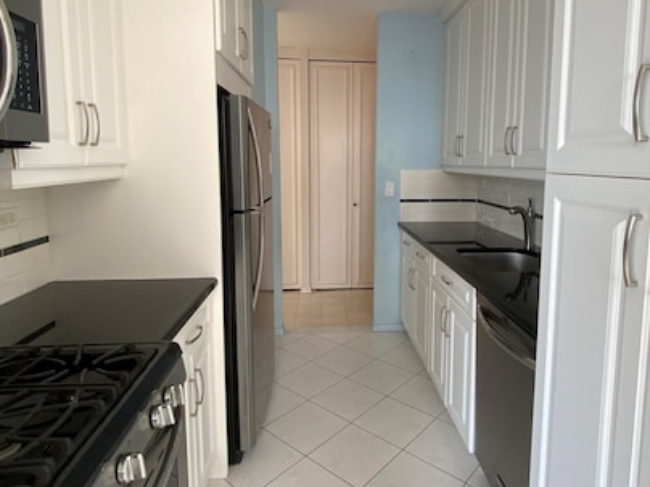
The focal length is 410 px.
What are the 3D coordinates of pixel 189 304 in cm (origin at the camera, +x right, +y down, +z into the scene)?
(-46, 20, 152)

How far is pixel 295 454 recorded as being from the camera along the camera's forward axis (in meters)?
2.12

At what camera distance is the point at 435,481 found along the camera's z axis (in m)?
1.90

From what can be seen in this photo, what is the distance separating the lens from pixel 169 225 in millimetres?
1748

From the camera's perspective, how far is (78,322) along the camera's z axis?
141 centimetres

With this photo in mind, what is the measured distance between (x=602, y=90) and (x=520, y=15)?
4.30ft

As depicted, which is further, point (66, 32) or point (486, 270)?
point (486, 270)

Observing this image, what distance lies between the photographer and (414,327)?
2978 millimetres

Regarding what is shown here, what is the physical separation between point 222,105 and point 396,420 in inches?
73.3

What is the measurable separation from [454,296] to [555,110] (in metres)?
1.24

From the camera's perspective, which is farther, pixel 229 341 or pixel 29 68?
pixel 229 341

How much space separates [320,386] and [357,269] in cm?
215

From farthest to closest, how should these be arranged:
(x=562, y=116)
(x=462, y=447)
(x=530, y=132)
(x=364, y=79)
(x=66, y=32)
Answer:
1. (x=364, y=79)
2. (x=462, y=447)
3. (x=530, y=132)
4. (x=66, y=32)
5. (x=562, y=116)

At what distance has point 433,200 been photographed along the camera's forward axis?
3.26m

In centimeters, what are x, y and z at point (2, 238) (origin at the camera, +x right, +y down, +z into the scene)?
(-108, -3, 151)

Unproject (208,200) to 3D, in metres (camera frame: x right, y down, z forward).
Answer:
(-0.46, -0.19, 1.72)

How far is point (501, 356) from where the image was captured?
4.94 feet

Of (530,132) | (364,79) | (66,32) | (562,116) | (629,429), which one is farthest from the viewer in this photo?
(364,79)

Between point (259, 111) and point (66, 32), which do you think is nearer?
point (66, 32)

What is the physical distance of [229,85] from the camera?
6.18 ft

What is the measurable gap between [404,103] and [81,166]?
2.41 meters

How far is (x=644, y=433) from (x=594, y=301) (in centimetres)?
25

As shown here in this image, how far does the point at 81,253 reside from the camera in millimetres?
1779
